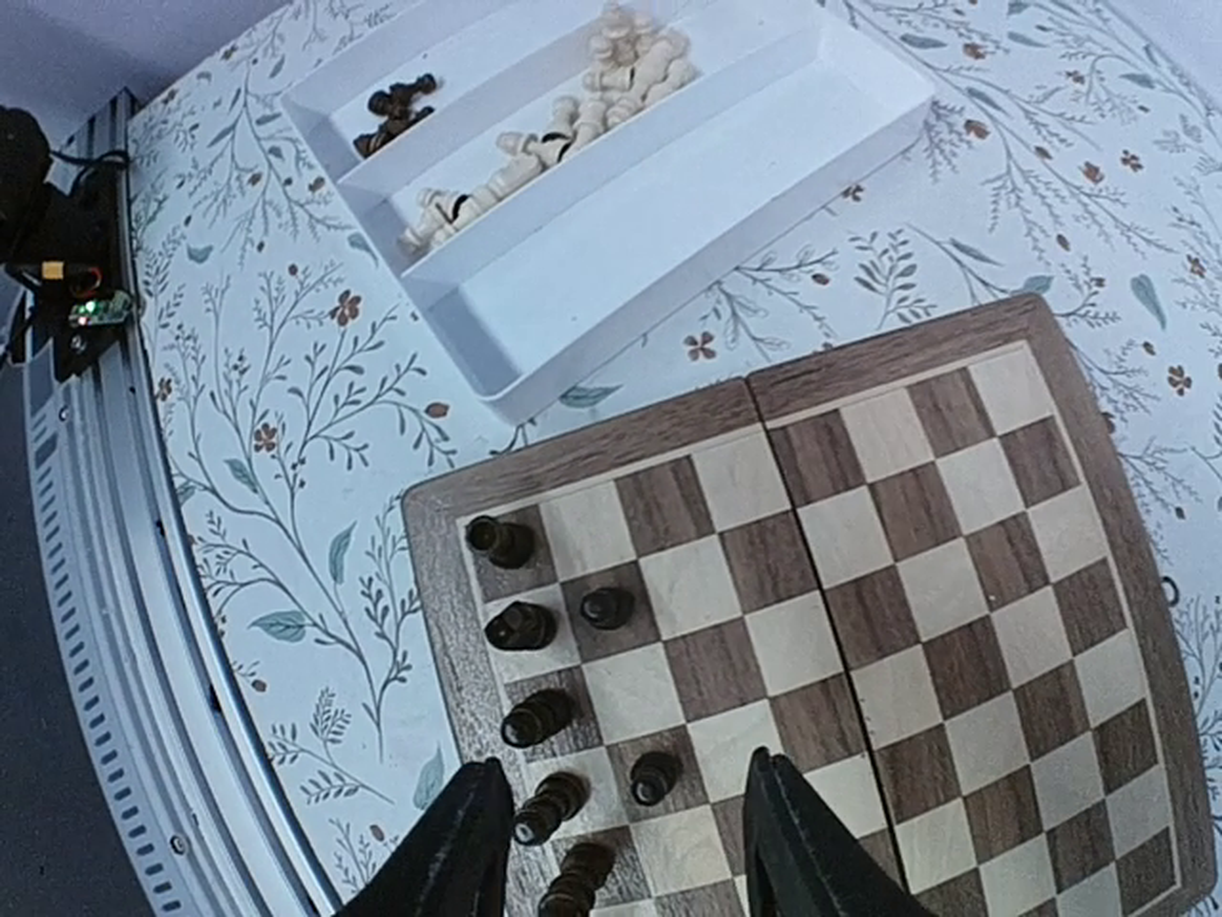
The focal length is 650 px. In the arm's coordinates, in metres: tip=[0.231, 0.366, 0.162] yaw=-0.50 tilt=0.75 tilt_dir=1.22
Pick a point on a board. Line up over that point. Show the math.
Board: pixel (875, 543)
Going straight down, the gripper lands at: (671, 710)
Offset right in the image ≈ 0.076 m
Offset up in the image ≈ 0.054 m
Image right, in the arm's axes = (cos(yaw), sin(yaw)) = (cos(-0.50), sin(-0.50)) = (0.878, -0.479)
Image up, in the arm's axes = (-sin(yaw), cos(yaw)) = (0.479, 0.878)
Move = offset right × image right + offset up × image up = 0.076 × (0.878, -0.479) + 0.054 × (0.479, 0.878) = (0.093, 0.011) m
New position = tip + move = (0.231, 0.366) + (0.093, 0.011) = (0.324, 0.377) m
Length of the move = √(0.093² + 0.011²) = 0.094 m
Lined up to begin with (within 0.02 m)? 0.094 ≥ 0.02, so no
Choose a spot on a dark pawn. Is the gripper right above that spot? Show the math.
Dark pawn: pixel (545, 711)
Going straight down, the gripper lands at: (671, 710)
Offset right in the image ≈ -0.039 m
Offset up in the image ≈ 0.002 m
Image right, in the arm's axes = (cos(yaw), sin(yaw)) = (cos(-0.50), sin(-0.50)) = (0.878, -0.479)
Image up, in the arm's axes = (-sin(yaw), cos(yaw)) = (0.479, 0.878)
Move = offset right × image right + offset up × image up = -0.039 × (0.878, -0.479) + 0.002 × (0.479, 0.878) = (-0.033, 0.020) m
New position = tip + move = (0.231, 0.366) + (-0.033, 0.020) = (0.198, 0.386) m
Length of the move = √((-0.033)² + 0.020²) = 0.039 m
Lined up (within 0.02 m)? 0.039 ≥ 0.02, so no
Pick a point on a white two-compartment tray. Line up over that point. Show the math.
White two-compartment tray: pixel (799, 106)
Going straight down, the gripper lands at: (671, 710)
Offset right in the image ≈ 0.082 m
Offset up in the image ≈ 0.284 m
Image right, in the arm's axes = (cos(yaw), sin(yaw)) = (cos(-0.50), sin(-0.50)) = (0.878, -0.479)
Image up, in the arm's axes = (-sin(yaw), cos(yaw)) = (0.479, 0.878)
Move = offset right × image right + offset up × image up = 0.082 × (0.878, -0.479) + 0.284 × (0.479, 0.878) = (0.208, 0.210) m
New position = tip + move = (0.231, 0.366) + (0.208, 0.210) = (0.439, 0.576) m
Length of the move = √(0.208² + 0.210²) = 0.296 m
Lined up to begin with (within 0.02 m)? 0.296 ≥ 0.02, so no
